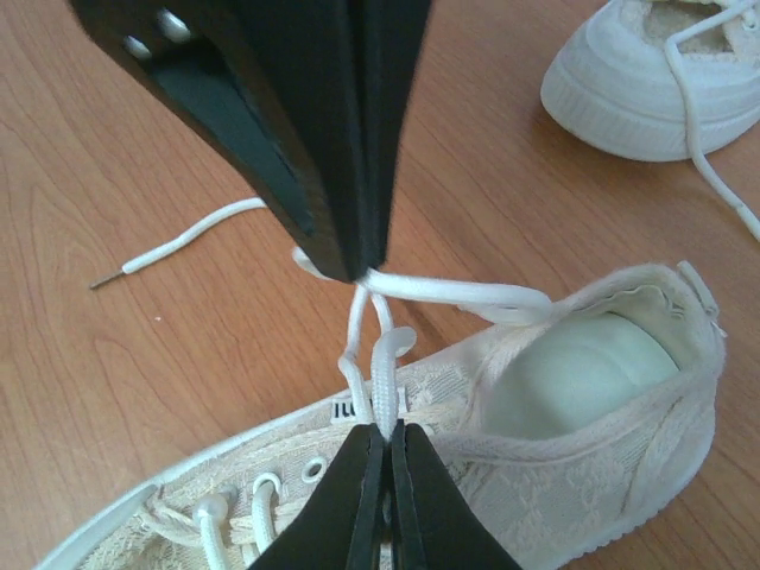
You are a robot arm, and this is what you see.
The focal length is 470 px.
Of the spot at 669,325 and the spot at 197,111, the spot at 197,111 is higher.
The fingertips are ten centimetres off the work surface.
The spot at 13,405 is zero centimetres above the work surface.
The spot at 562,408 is five centimetres above the work surface.
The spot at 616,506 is six centimetres above the work surface.
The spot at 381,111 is fourteen centimetres above the work surface.
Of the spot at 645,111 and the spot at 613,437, the spot at 645,111 is lower.
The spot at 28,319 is zero centimetres above the work surface.
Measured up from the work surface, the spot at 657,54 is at five centimetres.
